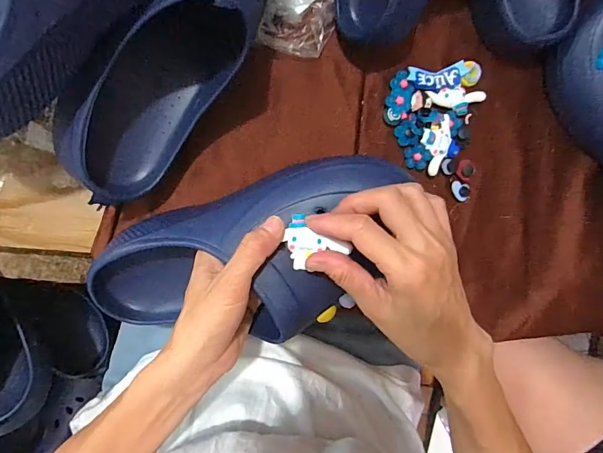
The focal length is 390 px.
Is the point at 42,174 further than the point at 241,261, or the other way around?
the point at 42,174

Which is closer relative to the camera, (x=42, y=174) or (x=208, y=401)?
(x=42, y=174)

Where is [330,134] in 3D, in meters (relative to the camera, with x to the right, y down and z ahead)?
(0.028, -0.090, 0.383)

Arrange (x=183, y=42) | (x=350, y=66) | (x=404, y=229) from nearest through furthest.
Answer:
(x=404, y=229)
(x=183, y=42)
(x=350, y=66)

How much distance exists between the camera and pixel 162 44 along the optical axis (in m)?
0.317

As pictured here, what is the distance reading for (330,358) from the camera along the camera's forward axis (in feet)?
1.456

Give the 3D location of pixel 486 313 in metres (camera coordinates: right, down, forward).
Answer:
(0.192, 0.090, 0.409)

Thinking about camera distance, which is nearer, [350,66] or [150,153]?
[150,153]

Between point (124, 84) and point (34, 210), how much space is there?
5.60 inches

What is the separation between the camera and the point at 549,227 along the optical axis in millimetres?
413

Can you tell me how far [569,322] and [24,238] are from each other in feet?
1.792

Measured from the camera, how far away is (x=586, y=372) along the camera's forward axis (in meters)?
0.506

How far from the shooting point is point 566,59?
0.389 meters

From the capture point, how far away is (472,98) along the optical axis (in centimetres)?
39.6

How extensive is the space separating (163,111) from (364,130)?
7.36 inches

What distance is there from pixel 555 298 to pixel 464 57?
0.269m

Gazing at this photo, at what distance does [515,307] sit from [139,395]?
36.7cm

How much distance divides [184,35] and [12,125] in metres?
0.142

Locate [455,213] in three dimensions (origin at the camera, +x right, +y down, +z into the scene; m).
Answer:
(0.157, -0.013, 0.403)

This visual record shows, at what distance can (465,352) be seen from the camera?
0.260 metres

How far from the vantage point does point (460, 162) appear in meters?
0.395

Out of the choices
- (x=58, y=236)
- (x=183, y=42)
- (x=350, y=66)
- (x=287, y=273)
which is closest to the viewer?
(x=287, y=273)

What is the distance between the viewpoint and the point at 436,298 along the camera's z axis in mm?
244
